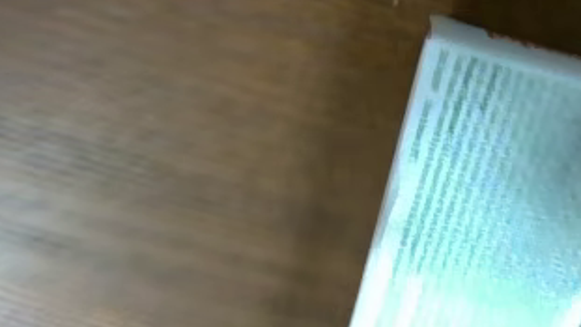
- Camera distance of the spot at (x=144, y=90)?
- approximately 151 millimeters
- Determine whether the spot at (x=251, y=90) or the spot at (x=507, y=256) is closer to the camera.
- the spot at (x=507, y=256)
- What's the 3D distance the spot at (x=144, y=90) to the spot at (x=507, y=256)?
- approximately 91 millimeters
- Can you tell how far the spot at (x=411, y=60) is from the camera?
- approximately 134 millimeters
